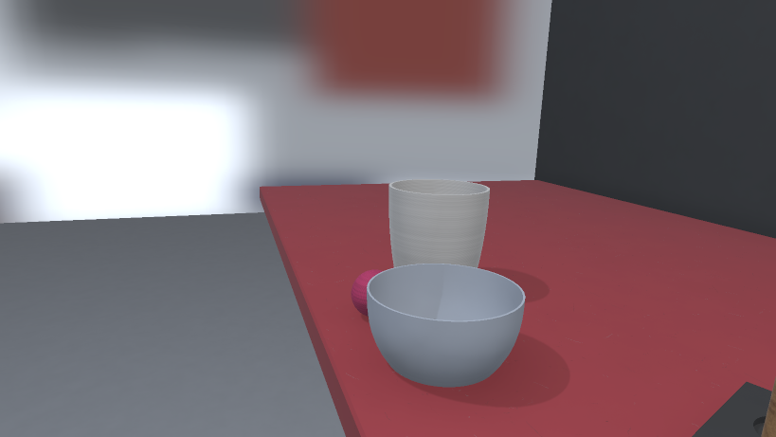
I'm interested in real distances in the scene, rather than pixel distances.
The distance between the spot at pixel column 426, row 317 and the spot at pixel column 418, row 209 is 9.8 cm.
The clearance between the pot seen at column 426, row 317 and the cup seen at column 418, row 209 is 4.9 cm.
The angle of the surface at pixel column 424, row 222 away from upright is 2°.
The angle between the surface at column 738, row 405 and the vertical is 90°.
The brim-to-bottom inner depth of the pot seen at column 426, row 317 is 4.3 cm.
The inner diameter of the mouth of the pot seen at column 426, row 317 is 10.5 cm.
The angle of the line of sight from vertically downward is 77°.
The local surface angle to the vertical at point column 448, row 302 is 18°.
